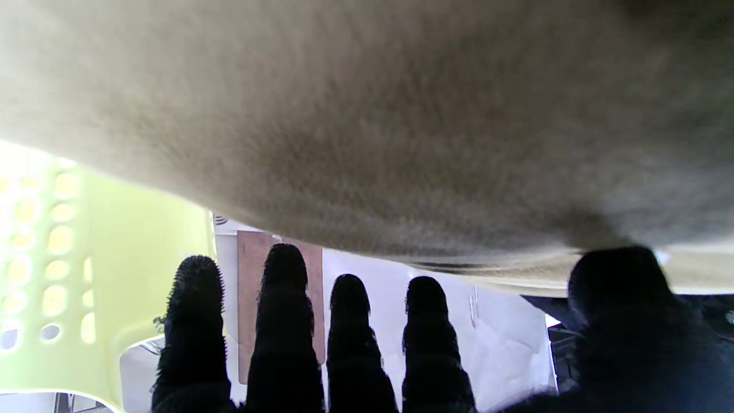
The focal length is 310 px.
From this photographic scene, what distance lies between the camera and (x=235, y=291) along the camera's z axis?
500mm

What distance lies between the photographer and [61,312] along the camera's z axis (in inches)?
6.99

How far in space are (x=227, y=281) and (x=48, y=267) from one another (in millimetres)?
328

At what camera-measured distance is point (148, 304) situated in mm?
206

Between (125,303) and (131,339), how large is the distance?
23mm

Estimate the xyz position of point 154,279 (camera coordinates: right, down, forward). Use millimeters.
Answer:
(-140, 47, 214)

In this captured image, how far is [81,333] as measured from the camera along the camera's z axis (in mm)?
180

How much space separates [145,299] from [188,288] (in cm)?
15.0

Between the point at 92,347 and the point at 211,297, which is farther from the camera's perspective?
the point at 92,347

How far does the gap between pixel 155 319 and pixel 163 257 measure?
4.3 cm

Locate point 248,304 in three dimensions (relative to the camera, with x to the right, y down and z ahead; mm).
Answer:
(-176, 151, 503)

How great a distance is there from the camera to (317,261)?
0.597 meters

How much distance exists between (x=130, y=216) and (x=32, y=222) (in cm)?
4.9

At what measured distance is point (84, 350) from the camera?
0.179 m

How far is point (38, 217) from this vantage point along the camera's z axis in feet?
0.604

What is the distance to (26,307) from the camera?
17.2cm

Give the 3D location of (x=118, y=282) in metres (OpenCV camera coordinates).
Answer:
(-0.153, 0.046, 0.199)

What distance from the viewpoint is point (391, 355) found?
64.5 centimetres

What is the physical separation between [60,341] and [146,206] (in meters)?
0.093
